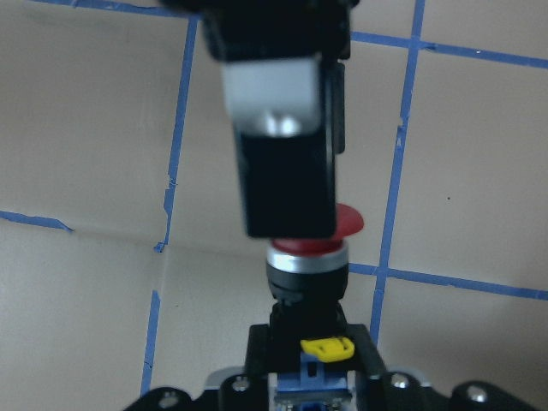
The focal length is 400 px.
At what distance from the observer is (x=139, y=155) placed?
42.8cm

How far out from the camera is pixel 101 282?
0.430 m

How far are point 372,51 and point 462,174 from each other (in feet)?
0.531

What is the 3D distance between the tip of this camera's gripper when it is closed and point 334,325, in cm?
2.8

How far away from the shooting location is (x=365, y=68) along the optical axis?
422 mm

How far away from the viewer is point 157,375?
43.0 centimetres

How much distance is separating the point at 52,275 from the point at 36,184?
10.0 cm

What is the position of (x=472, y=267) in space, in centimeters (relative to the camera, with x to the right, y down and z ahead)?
(20.7, 6.7, 42.2)

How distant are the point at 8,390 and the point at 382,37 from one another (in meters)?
0.560

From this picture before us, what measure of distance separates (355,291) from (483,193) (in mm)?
172

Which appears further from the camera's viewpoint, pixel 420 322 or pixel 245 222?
pixel 420 322

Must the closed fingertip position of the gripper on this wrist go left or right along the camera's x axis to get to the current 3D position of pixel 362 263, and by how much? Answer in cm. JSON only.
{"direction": "right", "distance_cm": 7.9}

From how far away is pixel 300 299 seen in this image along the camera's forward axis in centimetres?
13.6

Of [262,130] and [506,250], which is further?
[506,250]

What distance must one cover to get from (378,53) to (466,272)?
25.2cm

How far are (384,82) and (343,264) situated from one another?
0.333 metres

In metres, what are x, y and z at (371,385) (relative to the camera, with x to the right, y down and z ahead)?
(0.028, 0.055, 0.120)

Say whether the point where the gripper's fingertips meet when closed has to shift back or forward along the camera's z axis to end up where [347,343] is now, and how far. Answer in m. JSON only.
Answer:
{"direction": "back", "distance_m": 0.031}

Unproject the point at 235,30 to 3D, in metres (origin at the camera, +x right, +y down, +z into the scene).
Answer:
(-0.012, -0.050, 0.113)

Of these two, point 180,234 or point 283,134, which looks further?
point 180,234

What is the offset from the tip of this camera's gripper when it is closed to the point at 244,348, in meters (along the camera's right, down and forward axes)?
(-0.048, 0.096, 0.267)

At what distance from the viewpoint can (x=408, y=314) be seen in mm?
424

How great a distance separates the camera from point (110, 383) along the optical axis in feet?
1.413

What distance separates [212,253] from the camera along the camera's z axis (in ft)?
1.402

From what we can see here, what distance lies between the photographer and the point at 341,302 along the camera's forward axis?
0.426 metres
